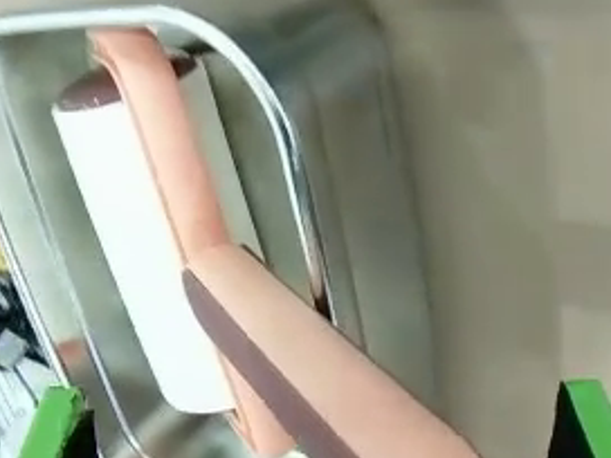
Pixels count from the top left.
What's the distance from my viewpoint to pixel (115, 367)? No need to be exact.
Roughly 11 in from the viewpoint.
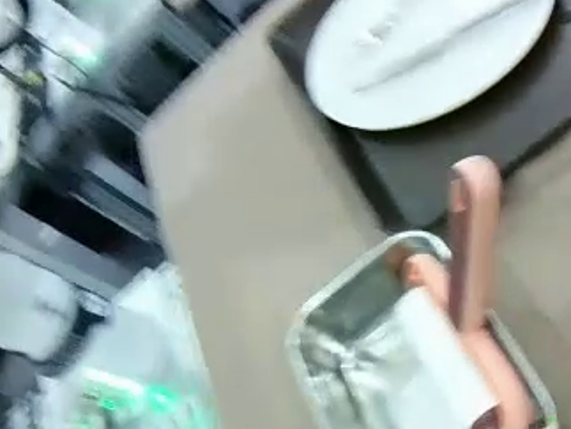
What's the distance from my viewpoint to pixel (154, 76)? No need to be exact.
Roughly 70 in from the viewpoint.
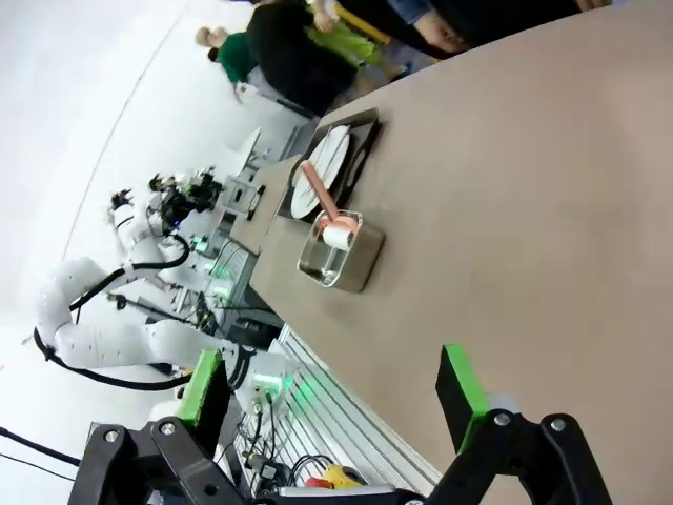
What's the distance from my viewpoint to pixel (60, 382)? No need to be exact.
Roughly 127 in from the viewpoint.
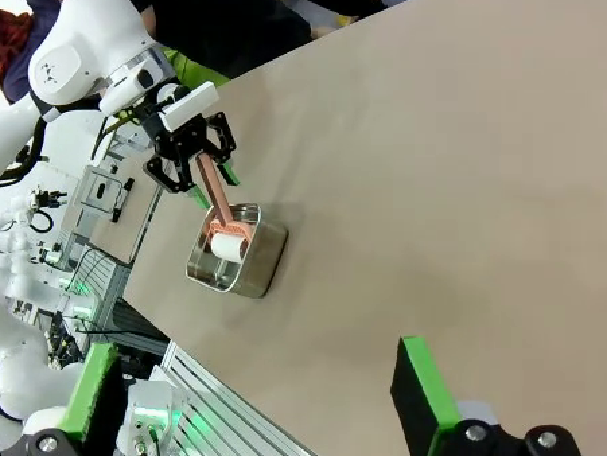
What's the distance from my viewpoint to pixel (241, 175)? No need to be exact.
Roughly 35 in from the viewpoint.
